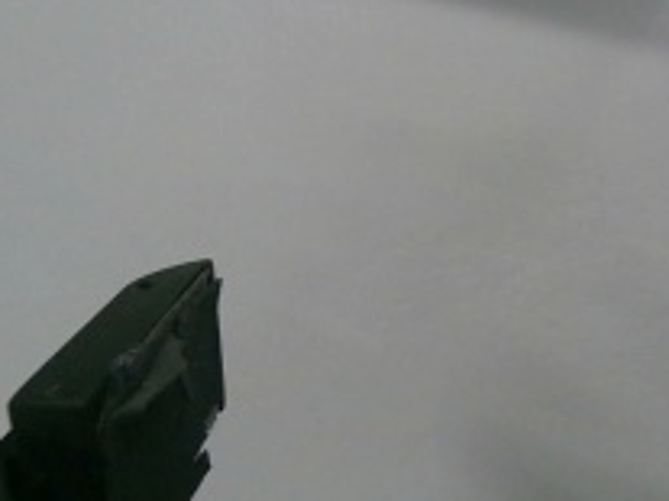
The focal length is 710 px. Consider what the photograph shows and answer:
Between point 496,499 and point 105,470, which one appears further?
point 496,499

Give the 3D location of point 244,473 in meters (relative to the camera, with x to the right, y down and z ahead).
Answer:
(-0.019, 0.048, 0.153)

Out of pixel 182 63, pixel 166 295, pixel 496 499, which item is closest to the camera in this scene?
pixel 166 295

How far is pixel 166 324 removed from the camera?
0.083m

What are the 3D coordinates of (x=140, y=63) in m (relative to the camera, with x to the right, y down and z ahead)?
(-0.062, -0.061, 0.236)

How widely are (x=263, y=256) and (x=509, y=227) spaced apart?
63 millimetres

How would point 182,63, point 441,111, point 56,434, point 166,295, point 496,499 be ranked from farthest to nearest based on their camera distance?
point 182,63
point 441,111
point 496,499
point 166,295
point 56,434

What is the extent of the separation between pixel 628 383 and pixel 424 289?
0.168 ft

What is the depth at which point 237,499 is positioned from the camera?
0.151m

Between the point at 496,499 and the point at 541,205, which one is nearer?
the point at 496,499

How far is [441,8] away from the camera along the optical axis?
223 millimetres

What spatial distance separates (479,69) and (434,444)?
4.44 inches

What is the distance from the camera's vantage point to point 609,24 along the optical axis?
0.204 m

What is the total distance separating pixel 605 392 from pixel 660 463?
0.71 inches

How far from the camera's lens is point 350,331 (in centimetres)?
16.7

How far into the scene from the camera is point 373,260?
6.94 inches

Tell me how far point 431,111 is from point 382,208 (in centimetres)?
3.6

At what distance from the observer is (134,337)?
79mm

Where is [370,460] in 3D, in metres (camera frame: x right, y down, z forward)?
(0.008, 0.045, 0.149)

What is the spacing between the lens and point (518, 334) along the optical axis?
0.516ft

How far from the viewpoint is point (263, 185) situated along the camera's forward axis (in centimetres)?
19.7

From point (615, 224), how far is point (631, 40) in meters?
0.066

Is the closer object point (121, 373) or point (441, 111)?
point (121, 373)
